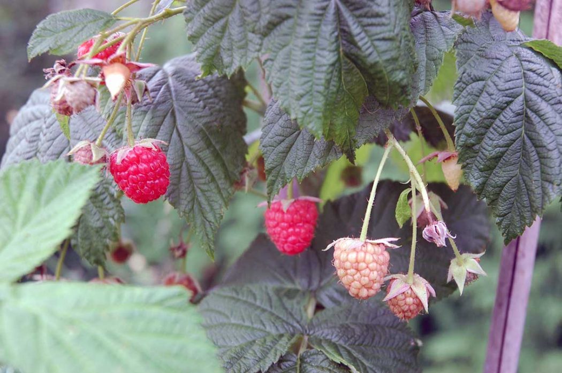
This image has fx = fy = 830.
Which one's further back, the raspberry located at (362, 264) or the spot at pixel (282, 312)?
Answer: the spot at pixel (282, 312)
Which lies at the greater depth: the spot at pixel (34, 146) or the thorny stem located at (413, 232)?
Answer: the spot at pixel (34, 146)
Estimate the distance from the camera to the spot at pixel (97, 230). In mm, please. A rough figure will do. Write numbers in words.
Answer: three hundred thirteen millimetres
Depth reading at the green leaf located at (195, 139), in mm? A rough figure will do. Write numbers in words.
Answer: three hundred one millimetres
